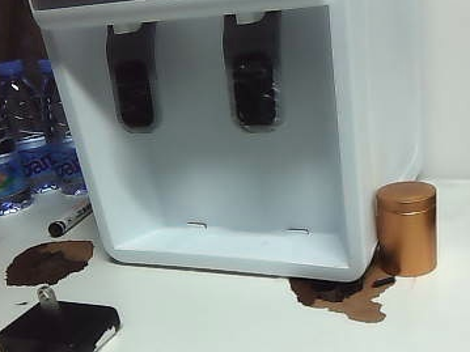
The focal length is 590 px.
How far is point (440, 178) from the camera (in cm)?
68.6
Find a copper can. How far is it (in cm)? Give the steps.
Location: (405, 215)
Edge pixels: (405, 182), (407, 275)
Size in pixels = √((407 - 405)² + (275 - 182)²) = 93 px
True size ≈ 7.4 cm
Depth = focal length × true size / size in pixels = 590 × 7.4 / 93 = 46.9 cm
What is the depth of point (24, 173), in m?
0.73
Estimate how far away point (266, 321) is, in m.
0.44
